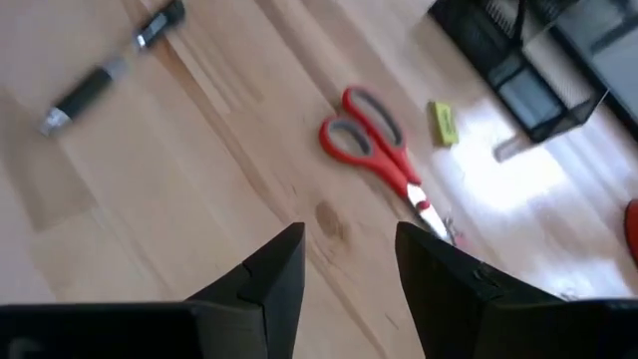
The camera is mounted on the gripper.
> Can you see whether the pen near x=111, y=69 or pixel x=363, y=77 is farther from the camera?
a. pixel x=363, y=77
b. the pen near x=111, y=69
a
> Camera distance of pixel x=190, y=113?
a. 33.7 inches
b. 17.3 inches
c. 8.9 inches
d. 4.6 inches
c
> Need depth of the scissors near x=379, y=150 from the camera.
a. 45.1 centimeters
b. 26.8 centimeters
b
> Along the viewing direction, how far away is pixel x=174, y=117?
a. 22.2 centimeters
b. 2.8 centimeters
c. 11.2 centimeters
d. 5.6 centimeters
a
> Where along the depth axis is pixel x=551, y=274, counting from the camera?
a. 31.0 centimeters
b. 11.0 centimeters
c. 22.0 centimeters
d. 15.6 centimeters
a
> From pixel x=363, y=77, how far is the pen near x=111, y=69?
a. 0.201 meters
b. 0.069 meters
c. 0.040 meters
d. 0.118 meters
a
